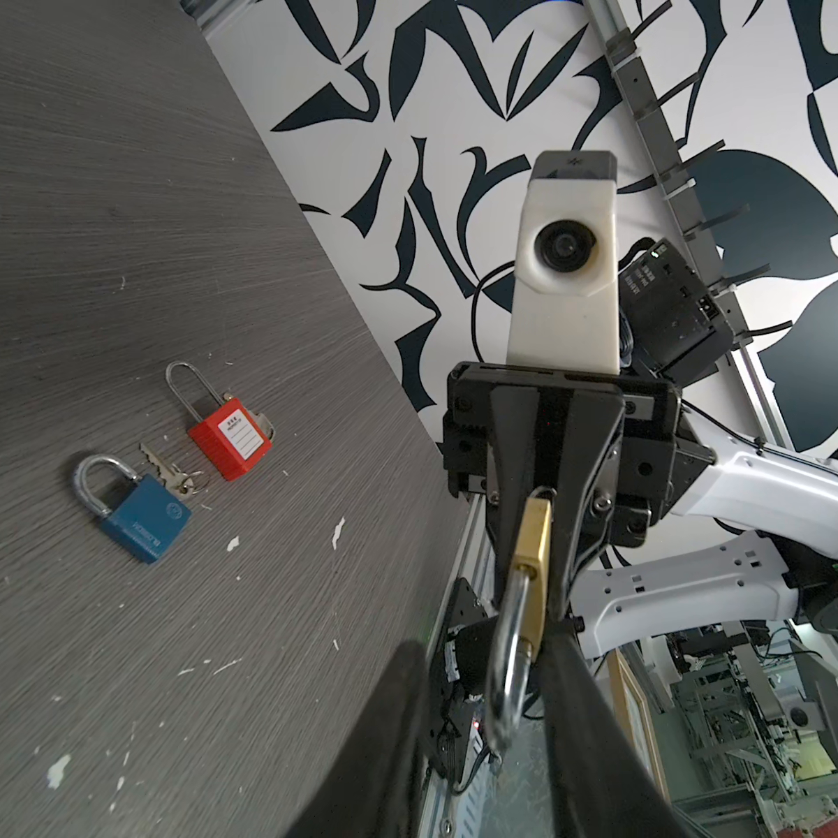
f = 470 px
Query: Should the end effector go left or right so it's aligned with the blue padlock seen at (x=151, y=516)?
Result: For the blue padlock seen at (x=151, y=516), it's left.
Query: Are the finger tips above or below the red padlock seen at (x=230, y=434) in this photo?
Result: In the photo, the finger tips are below the red padlock seen at (x=230, y=434).
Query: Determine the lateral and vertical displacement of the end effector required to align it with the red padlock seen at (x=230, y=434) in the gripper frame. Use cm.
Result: To center the red padlock seen at (x=230, y=434) on the tool axis, the gripper moves 17.9 cm left and 8.4 cm down.
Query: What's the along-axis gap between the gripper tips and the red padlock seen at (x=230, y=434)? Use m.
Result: The red padlock seen at (x=230, y=434) is 0.234 m ahead.
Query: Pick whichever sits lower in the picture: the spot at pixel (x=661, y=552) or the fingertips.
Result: In the picture, the fingertips appear lower than the spot at pixel (x=661, y=552).
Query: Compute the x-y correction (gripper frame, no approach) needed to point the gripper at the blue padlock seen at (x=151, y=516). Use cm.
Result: In the gripper frame, pointing the fingers straight at the blue padlock seen at (x=151, y=516) calls for a shift of 18.9 cm left and 9.0 cm down.
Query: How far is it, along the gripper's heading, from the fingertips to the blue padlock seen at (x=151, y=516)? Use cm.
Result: Estimated 15.5 cm.
